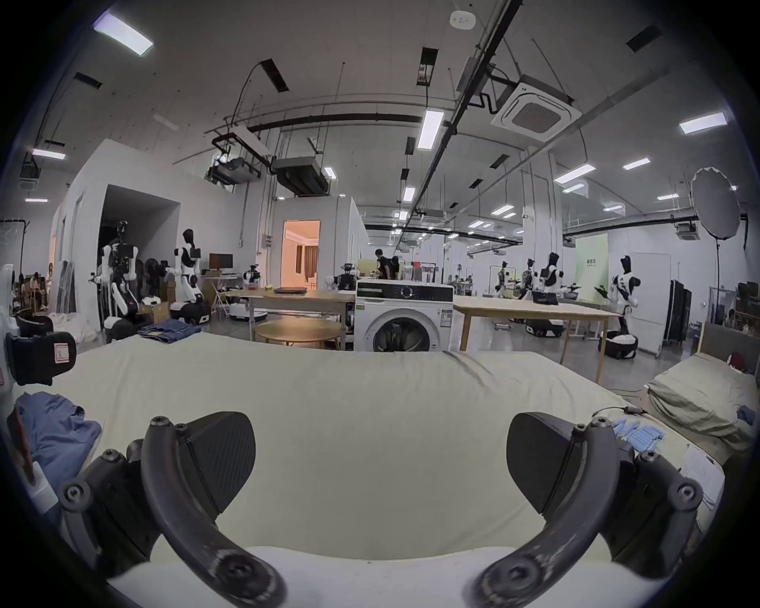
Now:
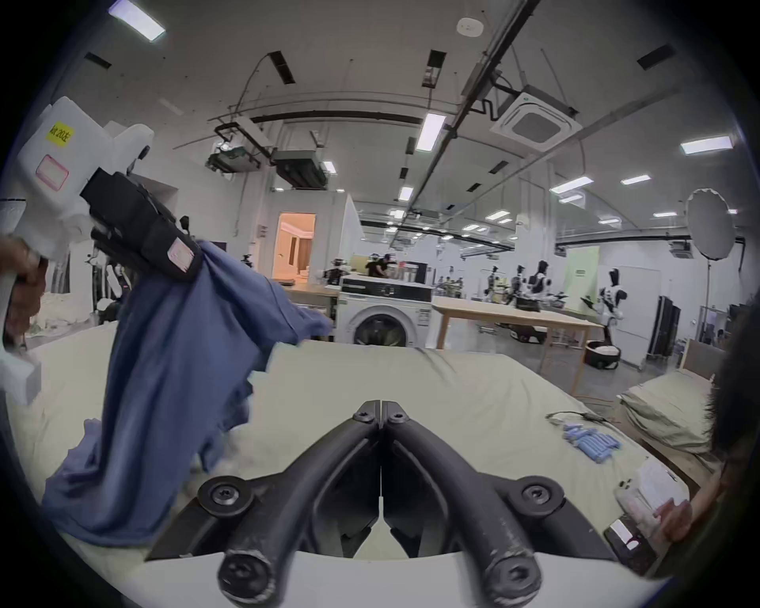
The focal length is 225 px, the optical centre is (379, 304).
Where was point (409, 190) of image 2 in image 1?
[411, 191]
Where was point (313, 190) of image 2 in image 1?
[315, 197]
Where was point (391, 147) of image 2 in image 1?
[390, 148]
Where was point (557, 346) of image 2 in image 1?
[574, 338]
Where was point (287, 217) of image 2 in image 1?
[292, 226]
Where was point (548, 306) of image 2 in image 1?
[562, 298]
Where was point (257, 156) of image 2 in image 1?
[257, 166]
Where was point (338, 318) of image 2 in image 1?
[355, 324]
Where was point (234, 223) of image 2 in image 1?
[239, 234]
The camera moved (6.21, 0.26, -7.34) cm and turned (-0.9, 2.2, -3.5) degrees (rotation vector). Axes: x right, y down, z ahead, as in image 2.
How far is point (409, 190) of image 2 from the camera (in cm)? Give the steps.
In image 1: (411, 191)
Lens distortion: too large to triangulate
Depth by eye ≈ 640.0 cm
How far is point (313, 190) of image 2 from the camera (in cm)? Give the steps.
In image 1: (315, 197)
Lens distortion: too large to triangulate
Depth by eye ≈ 579.8 cm
